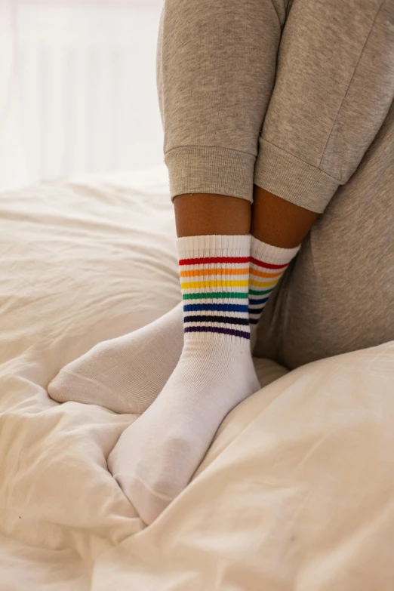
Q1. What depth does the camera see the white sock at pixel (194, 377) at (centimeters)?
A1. 104.3 centimeters

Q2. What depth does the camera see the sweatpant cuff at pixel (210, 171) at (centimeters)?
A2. 100.6 centimeters

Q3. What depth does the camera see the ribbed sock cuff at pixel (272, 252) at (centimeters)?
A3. 109.6 centimeters

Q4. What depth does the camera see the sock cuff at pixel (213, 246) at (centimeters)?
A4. 102.8 centimeters

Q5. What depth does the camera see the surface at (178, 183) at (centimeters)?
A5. 103.1 centimeters

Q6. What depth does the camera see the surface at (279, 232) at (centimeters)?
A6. 107.6 centimeters

